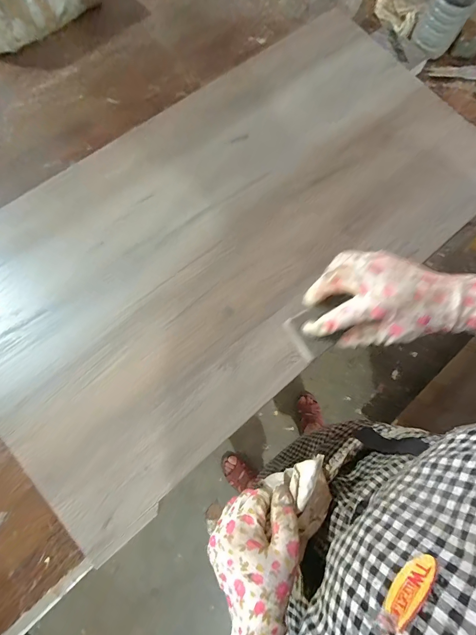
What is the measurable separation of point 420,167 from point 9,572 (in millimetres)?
717

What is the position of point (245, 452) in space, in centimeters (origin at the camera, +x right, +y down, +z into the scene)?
(2.3, 51.8, 110.7)

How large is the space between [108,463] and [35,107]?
0.552m

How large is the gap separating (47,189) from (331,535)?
0.505 m

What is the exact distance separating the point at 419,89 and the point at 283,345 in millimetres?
424

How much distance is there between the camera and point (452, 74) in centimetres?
61.6

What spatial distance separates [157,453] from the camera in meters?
0.302

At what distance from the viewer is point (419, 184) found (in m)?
0.448

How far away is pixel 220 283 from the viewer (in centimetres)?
36.9

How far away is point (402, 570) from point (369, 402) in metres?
1.158

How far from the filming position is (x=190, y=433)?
31.5 centimetres

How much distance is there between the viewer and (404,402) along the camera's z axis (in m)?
1.225

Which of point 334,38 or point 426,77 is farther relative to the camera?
point 426,77

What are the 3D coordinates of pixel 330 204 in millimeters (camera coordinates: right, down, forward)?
(118, -139, 425)

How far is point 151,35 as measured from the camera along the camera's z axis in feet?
1.914

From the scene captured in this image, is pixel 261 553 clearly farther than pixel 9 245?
No

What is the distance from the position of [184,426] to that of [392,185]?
41.3 cm

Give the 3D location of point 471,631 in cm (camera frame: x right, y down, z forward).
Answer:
(11.0, 14.9, 13.4)

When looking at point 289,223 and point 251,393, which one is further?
point 289,223

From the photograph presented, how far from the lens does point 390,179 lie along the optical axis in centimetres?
44.9

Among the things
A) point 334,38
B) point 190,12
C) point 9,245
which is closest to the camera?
point 9,245

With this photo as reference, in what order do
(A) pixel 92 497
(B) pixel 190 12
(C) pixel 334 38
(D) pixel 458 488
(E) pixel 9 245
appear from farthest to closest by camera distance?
(B) pixel 190 12 > (C) pixel 334 38 > (E) pixel 9 245 > (A) pixel 92 497 > (D) pixel 458 488

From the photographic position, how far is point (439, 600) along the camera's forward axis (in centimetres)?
14.9
